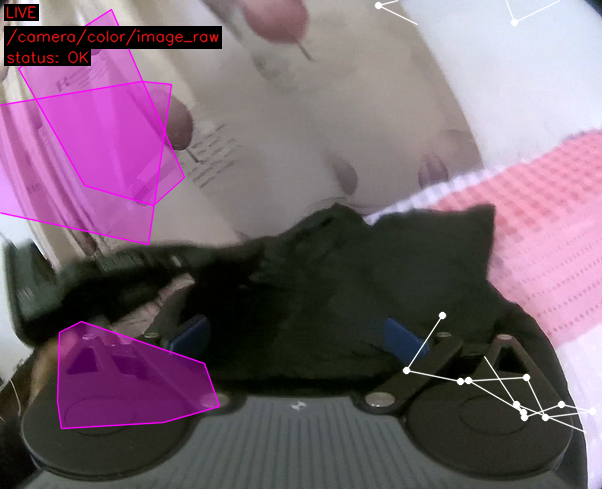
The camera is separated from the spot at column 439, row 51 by 314 mm.
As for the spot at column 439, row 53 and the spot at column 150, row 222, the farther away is the spot at column 150, row 222.
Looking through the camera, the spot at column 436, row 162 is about 406 mm away.
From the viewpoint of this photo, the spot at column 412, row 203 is 429 mm away.
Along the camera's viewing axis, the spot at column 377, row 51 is 328 mm out.
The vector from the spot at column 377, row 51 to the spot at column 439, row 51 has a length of 105 mm.
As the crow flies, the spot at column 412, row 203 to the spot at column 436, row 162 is 83 mm.
